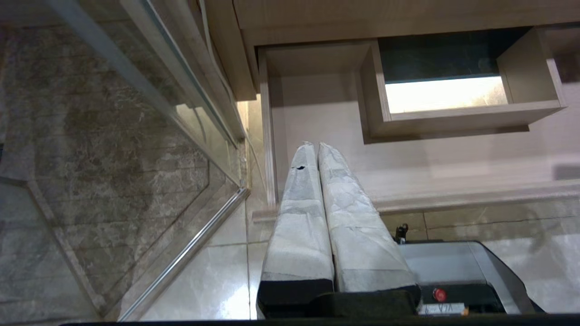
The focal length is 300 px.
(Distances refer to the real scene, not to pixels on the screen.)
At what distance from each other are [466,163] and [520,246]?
45.3 centimetres

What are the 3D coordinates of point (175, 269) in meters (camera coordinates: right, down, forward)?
(-0.297, 0.283, 0.800)

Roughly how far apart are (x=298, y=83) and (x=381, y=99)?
0.218 m

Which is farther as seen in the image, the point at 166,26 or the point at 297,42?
the point at 297,42

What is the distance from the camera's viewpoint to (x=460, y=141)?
697 millimetres

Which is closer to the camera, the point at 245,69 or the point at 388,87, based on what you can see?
the point at 245,69

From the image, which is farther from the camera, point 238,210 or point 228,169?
point 238,210

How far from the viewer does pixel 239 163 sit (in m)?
0.881

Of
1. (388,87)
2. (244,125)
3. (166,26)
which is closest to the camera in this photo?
(166,26)

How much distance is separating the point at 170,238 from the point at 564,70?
115.0 centimetres

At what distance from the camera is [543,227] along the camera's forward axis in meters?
0.912

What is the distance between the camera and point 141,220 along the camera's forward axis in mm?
835

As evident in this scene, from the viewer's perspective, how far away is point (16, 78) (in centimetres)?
94.9

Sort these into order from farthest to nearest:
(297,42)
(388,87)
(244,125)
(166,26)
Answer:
(244,125) → (388,87) → (297,42) → (166,26)

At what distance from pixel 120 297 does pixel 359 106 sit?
802 mm

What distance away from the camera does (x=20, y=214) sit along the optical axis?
82.4 cm

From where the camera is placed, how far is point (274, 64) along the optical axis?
676mm

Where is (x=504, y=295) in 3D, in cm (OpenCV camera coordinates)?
(46.7, 27.4, 60.5)

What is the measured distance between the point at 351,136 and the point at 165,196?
55.2 centimetres

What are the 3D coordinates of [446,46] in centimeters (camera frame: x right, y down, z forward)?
(43.0, -31.7, 76.4)

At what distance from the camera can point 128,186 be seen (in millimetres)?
860

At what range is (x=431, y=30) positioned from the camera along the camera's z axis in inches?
22.56

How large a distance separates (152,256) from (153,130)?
0.376m
